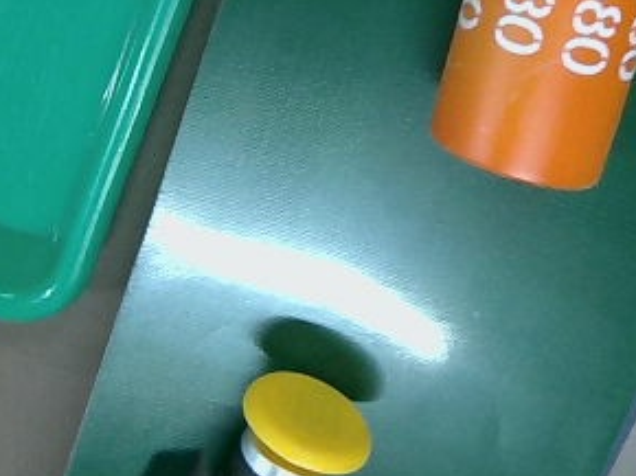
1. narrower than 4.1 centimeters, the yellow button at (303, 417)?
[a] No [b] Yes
b
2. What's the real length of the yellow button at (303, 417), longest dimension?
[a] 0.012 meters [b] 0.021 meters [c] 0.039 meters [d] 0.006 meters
c
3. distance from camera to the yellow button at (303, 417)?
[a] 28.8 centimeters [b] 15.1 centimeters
a
